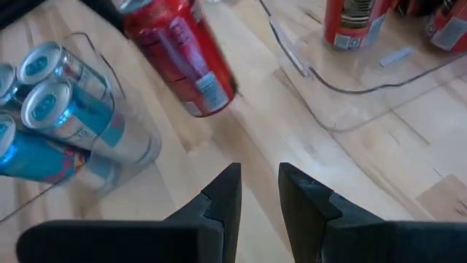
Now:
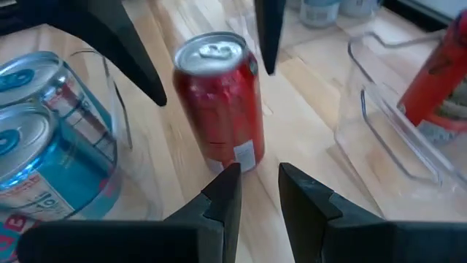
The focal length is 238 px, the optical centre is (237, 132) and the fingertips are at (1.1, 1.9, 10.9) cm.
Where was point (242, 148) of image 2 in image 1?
[205, 81]
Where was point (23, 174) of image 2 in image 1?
[64, 117]
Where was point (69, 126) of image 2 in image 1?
[81, 89]
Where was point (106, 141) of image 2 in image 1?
[107, 96]
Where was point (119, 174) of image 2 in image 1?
[119, 116]
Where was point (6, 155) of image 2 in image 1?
[52, 108]
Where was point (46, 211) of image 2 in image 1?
[83, 138]
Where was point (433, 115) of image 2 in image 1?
[340, 27]
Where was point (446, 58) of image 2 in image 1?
out of view
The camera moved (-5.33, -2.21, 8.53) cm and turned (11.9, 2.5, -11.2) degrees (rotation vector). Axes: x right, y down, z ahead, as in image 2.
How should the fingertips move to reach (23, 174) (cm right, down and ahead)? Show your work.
In image 1: (64, 117)
Lens distortion: small
Corrected for the turn = (64, 117) rotated by (-11.9, -2.5, 11.2) degrees = (50, 131)
Disparity in y = 131 - 174 = -43 px
Pixels from centre = 131 - 132 = -1 px
Depth = (focal length × move down - pixels from centre × move ahead) / disparity = (238 × (-2.21) - (-1) × 8.53) / (-43) = (-525.98 - (-8.53)) / (-43) = -517.45 / (-43) = 12.0 cm
Right of the camera = (x - centre x) × depth / focal length = (23 - 237) × 12.0 / 238 = -10.8 cm
Down from the camera = (y - centre y) × depth / focal length = (174 - 132) × 12.0 / 238 = 2.1 cm
From the fingertips = (right, down, depth) - fingertips = (-10.8, 2.1, 12.0) - (1.1, 1.9, 10.9) = (-11.9, 0.2, 1.1) cm
Would the fingertips close on that exact spot? no
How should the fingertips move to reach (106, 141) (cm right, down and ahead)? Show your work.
In image 1: (107, 96)
Lens distortion: small, but the point shifts too little to triangulate reliably
Depth by eye ≈ 18.4 cm
Right of the camera = (x - centre x) × depth / focal length = (106 - 237) × 18.4 / 238 = -10.1 cm
Down from the camera = (y - centre y) × depth / focal length = (141 - 132) × 18.4 / 238 = 0.7 cm
From the fingertips = (right, down, depth) - fingertips = (-10.1, 0.7, 18.4) - (1.1, 1.9, 10.9) = (-11.2, -1.2, 7.5) cm
Would the fingertips close on that exact spot? no
